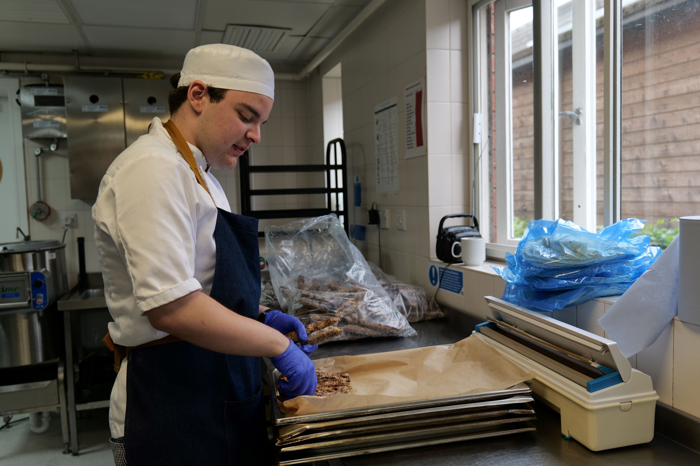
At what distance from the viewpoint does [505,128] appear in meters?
2.06

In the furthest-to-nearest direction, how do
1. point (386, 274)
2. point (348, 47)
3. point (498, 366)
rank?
point (348, 47) → point (386, 274) → point (498, 366)

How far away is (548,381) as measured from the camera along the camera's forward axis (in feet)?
3.49

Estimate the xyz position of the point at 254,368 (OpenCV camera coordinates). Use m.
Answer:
(-0.23, 0.33, 1.19)

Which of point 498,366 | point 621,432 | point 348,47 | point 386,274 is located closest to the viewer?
point 621,432

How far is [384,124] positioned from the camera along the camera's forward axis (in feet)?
8.45

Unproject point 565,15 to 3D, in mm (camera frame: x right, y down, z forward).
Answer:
(745, -751, 1681)

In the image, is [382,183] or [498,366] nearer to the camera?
[498,366]

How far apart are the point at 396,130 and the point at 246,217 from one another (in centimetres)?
148

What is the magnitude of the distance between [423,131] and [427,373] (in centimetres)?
122

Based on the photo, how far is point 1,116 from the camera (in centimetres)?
401

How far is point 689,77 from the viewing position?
127 centimetres

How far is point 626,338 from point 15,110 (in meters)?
4.17

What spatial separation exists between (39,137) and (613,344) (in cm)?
387

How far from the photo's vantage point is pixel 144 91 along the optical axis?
3.56 m

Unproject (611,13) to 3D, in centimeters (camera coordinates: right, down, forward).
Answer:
(78, -65, 145)

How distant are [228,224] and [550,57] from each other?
135cm

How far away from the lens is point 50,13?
2.75 meters

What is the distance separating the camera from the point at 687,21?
1.28 meters

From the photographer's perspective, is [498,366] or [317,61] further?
[317,61]

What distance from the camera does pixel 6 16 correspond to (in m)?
2.79

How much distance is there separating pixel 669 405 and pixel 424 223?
50.9 inches

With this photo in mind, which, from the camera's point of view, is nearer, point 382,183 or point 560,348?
point 560,348
